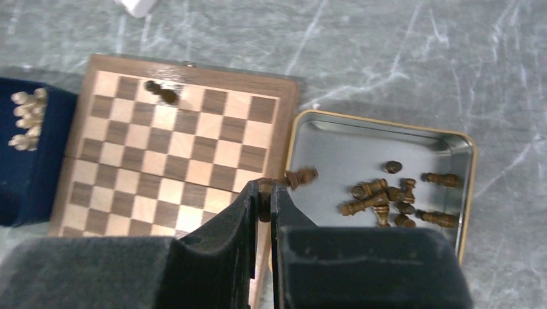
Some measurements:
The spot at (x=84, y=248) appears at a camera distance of 1.3 inches.
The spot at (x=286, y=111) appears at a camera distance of 13.1 inches.
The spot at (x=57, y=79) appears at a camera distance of 16.2 inches.
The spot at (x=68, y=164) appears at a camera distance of 14.5 inches.
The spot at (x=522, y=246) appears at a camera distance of 12.1 inches.
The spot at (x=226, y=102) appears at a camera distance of 13.6 inches.
